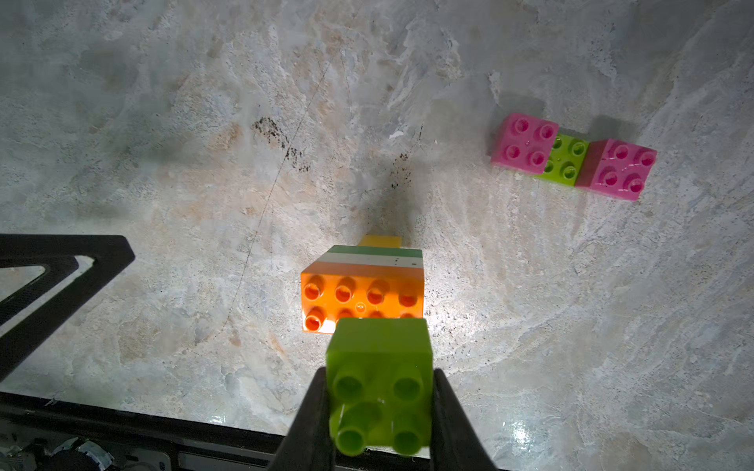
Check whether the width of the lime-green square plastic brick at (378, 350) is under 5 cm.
Yes.
